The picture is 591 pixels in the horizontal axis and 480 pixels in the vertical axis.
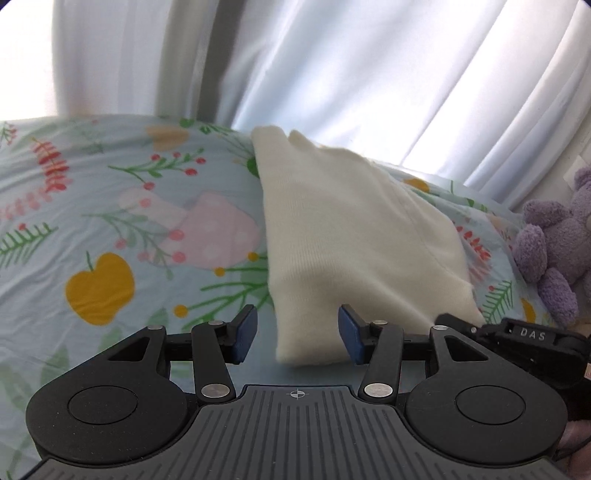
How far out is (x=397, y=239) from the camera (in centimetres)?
25.2

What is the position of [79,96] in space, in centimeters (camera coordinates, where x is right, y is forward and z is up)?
(-33.1, 27.9, 22.6)

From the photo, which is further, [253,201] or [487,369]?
[253,201]

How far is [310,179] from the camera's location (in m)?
0.269

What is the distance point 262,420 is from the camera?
0.051 meters

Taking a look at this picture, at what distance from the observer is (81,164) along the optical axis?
0.789 feet

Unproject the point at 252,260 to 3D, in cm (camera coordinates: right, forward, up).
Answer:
(-3.8, 23.8, -1.5)

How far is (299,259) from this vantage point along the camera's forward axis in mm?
198

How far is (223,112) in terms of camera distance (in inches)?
15.17

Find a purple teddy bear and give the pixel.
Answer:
(554, 251)

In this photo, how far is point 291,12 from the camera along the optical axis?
271 millimetres

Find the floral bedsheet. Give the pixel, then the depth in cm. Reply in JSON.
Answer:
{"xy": [111, 240], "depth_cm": 20.4}

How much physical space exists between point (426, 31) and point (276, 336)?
1.506 feet

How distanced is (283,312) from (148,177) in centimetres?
20.5

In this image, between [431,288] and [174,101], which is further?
[174,101]

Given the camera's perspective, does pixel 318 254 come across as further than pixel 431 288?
No

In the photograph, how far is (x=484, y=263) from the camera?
361 millimetres

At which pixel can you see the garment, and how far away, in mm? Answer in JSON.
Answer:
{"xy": [355, 244], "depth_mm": 225}

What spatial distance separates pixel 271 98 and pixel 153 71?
0.616ft

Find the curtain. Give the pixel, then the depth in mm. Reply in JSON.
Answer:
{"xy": [332, 74], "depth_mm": 361}

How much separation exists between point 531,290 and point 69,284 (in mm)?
670
